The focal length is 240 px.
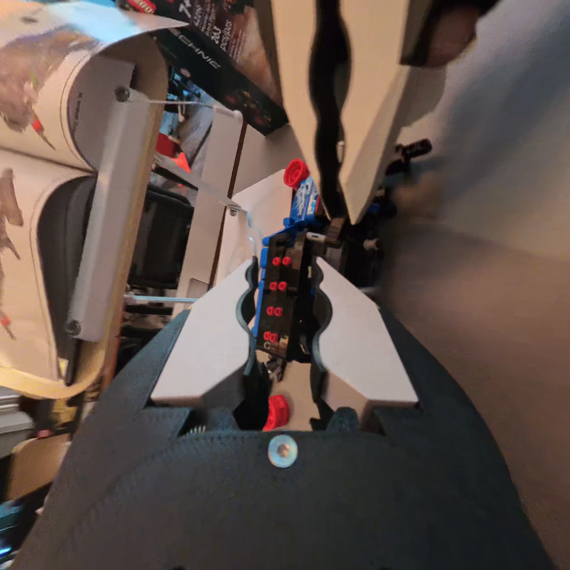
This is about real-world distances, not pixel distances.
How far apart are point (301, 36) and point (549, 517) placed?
0.249 metres

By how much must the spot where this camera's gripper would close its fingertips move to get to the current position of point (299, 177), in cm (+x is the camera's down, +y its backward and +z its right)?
(-10.2, -11.0, 1.6)

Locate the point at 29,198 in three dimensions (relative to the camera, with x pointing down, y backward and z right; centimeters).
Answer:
(-5.9, -16.3, -17.4)

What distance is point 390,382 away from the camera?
0.219 ft

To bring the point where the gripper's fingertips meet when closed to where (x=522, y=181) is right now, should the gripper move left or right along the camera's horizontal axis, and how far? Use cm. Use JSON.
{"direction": "right", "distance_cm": 13.9}

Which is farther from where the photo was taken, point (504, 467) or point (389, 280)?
point (389, 280)

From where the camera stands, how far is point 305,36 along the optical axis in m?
0.100

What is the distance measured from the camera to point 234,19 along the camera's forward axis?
0.243 m

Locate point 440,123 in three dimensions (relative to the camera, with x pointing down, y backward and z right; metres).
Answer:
(-0.121, -0.179, 0.116)

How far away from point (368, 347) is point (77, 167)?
252 mm

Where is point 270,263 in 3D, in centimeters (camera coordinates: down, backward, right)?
(-1.4, -15.9, -0.9)

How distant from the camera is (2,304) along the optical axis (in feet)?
0.604

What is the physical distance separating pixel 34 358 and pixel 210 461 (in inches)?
9.06

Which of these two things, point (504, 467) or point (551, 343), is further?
point (551, 343)

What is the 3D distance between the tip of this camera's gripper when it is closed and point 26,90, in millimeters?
211

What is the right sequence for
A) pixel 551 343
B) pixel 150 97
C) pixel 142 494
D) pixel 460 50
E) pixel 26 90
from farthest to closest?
pixel 150 97 > pixel 26 90 > pixel 551 343 > pixel 460 50 > pixel 142 494

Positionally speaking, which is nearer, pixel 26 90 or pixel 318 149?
pixel 318 149

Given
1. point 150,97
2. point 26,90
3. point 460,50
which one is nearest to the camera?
point 460,50

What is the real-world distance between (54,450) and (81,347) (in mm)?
1956

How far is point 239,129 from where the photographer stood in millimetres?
435

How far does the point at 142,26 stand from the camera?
18.5 cm

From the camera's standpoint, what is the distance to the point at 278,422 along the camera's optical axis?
0.782 ft

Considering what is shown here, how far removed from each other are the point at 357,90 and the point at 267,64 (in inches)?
10.19

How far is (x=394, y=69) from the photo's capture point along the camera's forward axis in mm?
81

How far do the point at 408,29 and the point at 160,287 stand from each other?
1.448 meters

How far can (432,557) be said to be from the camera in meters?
0.037

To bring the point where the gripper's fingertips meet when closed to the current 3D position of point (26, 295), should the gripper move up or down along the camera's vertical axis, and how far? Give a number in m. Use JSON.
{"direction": "down", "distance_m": 0.023}
